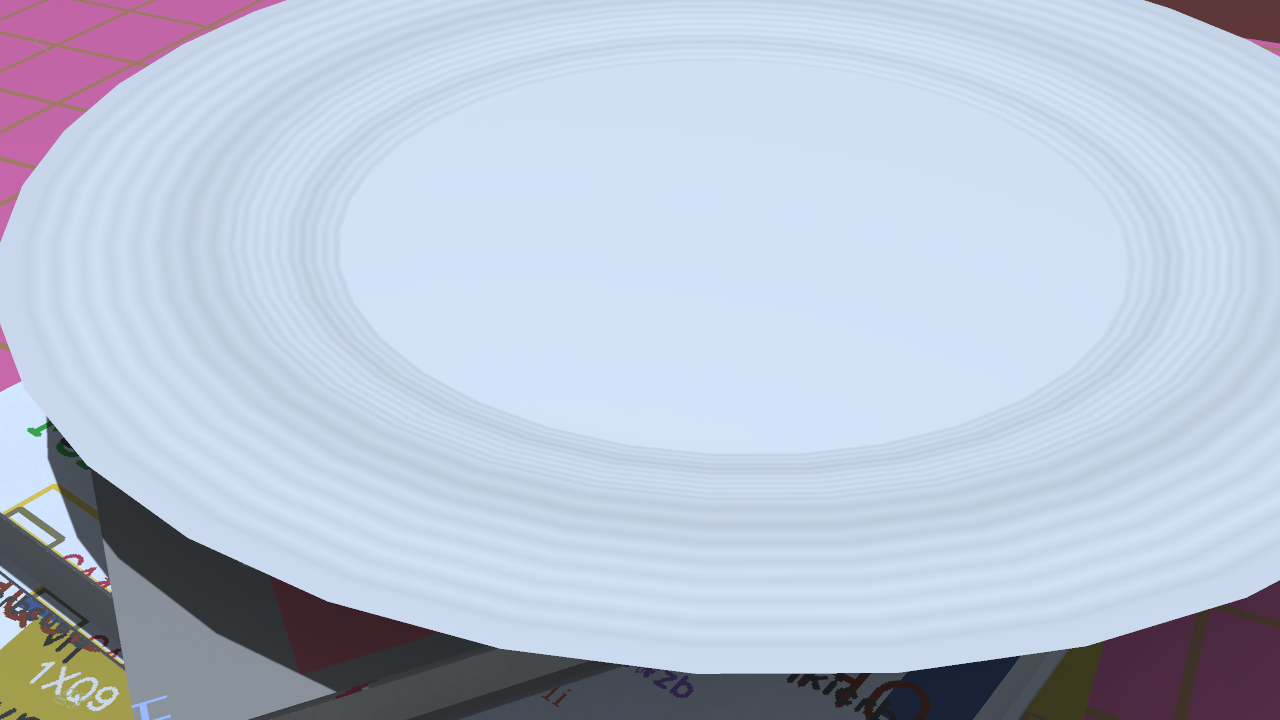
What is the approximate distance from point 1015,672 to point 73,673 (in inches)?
4.84

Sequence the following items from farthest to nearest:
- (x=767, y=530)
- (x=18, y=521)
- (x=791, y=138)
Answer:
(x=791, y=138), (x=18, y=521), (x=767, y=530)

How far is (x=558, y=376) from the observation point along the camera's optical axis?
7.46 inches

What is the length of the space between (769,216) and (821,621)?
10.0 centimetres

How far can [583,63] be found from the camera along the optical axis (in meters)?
0.275

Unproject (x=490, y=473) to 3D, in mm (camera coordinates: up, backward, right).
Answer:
(-13, -163, -17)

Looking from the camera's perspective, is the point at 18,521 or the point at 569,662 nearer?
the point at 569,662

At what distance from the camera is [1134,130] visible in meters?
0.241

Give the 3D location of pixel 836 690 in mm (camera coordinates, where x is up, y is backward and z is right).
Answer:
(-38, -162, 23)

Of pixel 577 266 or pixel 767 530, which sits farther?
pixel 577 266

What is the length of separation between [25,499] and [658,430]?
0.088 metres

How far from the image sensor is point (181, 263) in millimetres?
200

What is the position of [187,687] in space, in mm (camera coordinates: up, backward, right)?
(-35, -150, -48)

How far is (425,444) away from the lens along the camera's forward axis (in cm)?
16.7

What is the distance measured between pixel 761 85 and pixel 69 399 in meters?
0.148

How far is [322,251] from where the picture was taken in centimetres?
21.5

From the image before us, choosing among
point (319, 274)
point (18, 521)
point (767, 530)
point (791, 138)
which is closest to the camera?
point (767, 530)

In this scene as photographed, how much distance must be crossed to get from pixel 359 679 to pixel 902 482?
6.5cm

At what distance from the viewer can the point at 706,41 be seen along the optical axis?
0.921ft

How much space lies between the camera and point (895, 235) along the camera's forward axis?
8.69 inches

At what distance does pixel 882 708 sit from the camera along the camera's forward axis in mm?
160

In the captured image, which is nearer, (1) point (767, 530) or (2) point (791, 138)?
(1) point (767, 530)
